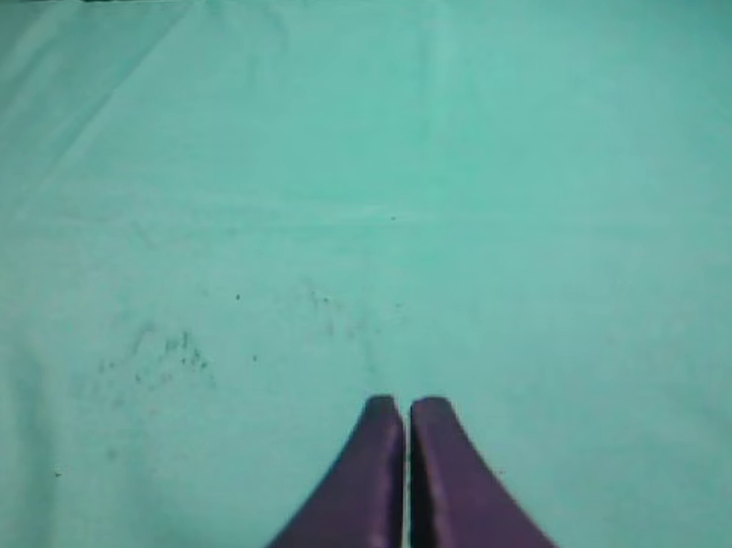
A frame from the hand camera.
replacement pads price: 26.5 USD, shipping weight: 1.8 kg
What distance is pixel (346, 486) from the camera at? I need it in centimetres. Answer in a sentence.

I'd estimate 8.8 centimeters.

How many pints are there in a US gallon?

8 pints

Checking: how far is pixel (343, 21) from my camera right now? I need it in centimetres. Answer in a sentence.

The camera is 58.6 centimeters from pixel (343, 21).

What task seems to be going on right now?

No clear task; the gripper is just over an empty surface.

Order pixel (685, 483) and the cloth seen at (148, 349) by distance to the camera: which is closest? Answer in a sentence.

Pixel (685, 483) is nearer the lens.

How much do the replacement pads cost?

26.5 USD

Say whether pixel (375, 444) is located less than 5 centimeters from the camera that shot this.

No

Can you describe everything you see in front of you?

I see a blue-green cloth spread over almost the whole view, with some creases and a scattering of dark marks, mostly on the left side. Two dark gripper fingers reach in from the bottom, with their tips close together. There are no clear objects lying on the cloth.

